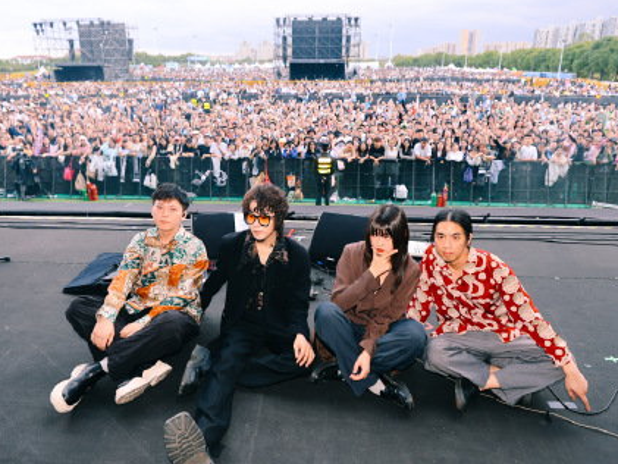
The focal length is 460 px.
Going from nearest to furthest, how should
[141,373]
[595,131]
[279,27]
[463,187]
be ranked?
[141,373] < [463,187] < [595,131] < [279,27]

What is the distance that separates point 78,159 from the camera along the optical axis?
10.7 metres

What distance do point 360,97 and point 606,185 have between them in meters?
25.2

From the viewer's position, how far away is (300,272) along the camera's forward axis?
3.43 m

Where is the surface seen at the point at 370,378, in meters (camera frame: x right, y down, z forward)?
(0.45, 1.07, 3.41)

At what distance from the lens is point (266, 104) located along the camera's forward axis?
2374 cm

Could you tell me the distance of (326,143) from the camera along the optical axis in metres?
10.5

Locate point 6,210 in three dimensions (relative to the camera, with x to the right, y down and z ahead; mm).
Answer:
(-5822, -416, 8641)

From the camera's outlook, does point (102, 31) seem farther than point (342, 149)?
Yes

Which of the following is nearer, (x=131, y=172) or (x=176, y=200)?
(x=176, y=200)

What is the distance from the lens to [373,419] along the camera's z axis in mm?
3304

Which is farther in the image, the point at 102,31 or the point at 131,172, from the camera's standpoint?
the point at 102,31

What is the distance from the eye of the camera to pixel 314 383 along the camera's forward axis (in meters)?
3.72

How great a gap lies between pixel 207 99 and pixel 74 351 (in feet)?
89.8

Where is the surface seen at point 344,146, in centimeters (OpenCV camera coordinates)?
(82, -205, 1091)

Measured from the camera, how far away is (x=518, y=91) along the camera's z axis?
39.9 meters

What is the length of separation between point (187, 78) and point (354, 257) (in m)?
64.9

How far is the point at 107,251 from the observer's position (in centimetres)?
655

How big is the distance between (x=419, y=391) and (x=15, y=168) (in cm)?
1091

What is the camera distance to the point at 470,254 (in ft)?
10.8

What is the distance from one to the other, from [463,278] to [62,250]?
5717 mm

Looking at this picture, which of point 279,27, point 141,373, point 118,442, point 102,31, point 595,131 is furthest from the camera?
point 102,31

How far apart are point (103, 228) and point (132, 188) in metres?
3.23
